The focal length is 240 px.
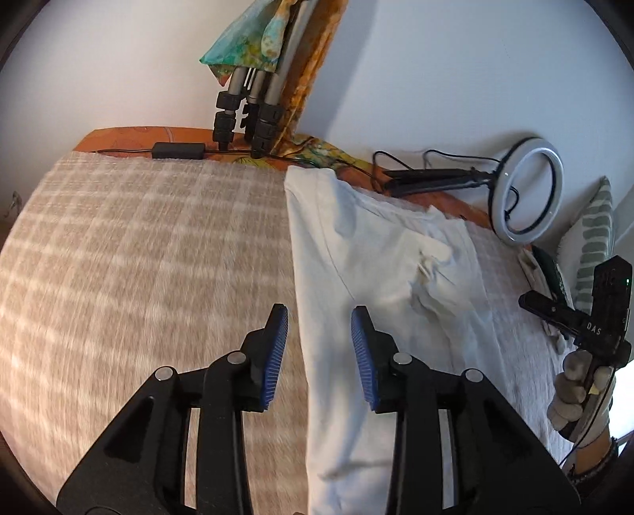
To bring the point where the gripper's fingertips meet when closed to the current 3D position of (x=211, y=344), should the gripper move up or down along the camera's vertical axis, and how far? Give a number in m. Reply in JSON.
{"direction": "down", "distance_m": 0.027}

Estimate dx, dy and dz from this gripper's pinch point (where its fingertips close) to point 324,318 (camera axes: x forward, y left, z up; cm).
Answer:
(4.2, -0.5, -1.3)

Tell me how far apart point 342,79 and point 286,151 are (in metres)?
0.13

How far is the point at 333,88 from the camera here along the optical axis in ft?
0.89

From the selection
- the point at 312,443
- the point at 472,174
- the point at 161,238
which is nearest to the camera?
the point at 312,443

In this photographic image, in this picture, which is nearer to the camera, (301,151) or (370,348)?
(370,348)

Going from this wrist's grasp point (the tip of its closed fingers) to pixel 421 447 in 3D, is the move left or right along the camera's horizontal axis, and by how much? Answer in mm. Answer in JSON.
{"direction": "right", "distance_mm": 25}

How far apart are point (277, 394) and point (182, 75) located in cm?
36.5

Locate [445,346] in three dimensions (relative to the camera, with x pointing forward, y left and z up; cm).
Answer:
(19.7, -12.2, -8.8)

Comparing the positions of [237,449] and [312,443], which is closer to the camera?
[237,449]

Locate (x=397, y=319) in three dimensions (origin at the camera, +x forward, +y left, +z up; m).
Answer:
(0.191, -0.066, -0.055)

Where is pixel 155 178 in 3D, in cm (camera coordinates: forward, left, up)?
(20.7, 17.1, 7.8)

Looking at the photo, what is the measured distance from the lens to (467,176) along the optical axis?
33.6cm

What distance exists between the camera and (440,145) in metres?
0.34

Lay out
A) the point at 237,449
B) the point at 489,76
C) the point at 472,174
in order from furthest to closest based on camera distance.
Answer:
the point at 472,174 → the point at 489,76 → the point at 237,449

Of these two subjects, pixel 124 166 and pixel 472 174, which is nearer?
pixel 124 166

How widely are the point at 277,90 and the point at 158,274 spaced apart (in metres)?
0.21

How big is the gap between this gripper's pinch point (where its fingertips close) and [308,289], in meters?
0.06

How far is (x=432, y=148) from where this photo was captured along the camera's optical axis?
34.6 cm

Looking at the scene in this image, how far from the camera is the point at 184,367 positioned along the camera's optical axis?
12.9 centimetres

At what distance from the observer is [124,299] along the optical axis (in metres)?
0.14

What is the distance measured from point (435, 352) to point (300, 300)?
130mm

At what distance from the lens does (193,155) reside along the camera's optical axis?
0.24 meters

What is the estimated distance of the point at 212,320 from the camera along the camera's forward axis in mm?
154

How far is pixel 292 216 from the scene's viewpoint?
22.5 centimetres

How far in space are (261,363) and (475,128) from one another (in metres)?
0.44

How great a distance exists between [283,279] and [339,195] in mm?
102
